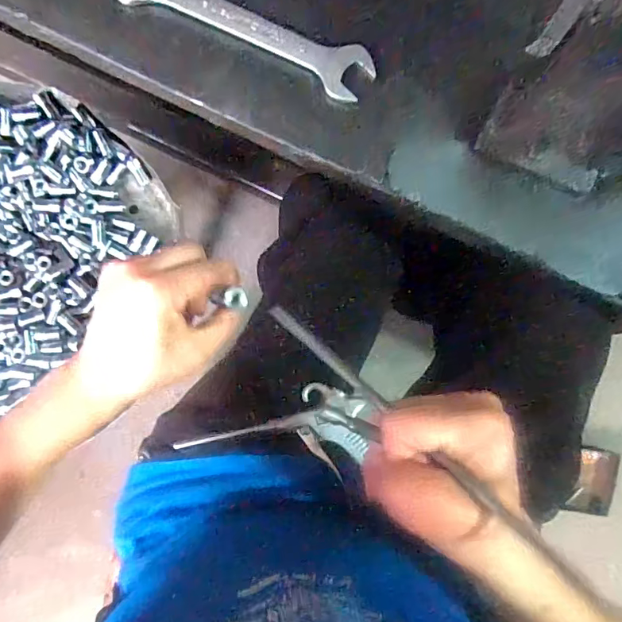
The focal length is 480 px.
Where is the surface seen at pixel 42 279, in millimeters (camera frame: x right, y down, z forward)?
(-286, -32, 497)

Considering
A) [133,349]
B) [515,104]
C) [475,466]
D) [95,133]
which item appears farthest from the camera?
[95,133]

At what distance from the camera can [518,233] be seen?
35.0cm

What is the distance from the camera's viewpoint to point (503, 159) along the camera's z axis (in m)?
0.34

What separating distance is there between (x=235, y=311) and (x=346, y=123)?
0.14 metres

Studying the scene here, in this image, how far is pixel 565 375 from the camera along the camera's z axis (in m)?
0.38

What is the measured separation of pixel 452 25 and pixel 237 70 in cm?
14.1

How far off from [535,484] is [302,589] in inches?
8.97

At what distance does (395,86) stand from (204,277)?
17.9 centimetres

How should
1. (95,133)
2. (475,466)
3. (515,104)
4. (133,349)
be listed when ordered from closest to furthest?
(475,466), (133,349), (515,104), (95,133)

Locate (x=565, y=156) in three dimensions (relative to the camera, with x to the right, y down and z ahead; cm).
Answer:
(16.1, -9.6, 33.7)

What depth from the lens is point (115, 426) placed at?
88.9 cm

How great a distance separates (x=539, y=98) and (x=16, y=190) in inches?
19.18

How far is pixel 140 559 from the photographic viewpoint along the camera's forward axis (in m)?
0.39

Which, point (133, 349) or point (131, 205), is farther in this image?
point (131, 205)

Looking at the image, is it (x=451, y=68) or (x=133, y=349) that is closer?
(x=133, y=349)

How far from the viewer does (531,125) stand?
1.098ft

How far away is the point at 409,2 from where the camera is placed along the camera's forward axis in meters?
0.34

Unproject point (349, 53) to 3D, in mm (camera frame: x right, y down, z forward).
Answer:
(23, -164, 338)

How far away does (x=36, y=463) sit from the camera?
10.58 inches

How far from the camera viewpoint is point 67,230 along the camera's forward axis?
508 millimetres

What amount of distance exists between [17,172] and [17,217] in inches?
1.75

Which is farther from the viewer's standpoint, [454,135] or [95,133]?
[95,133]
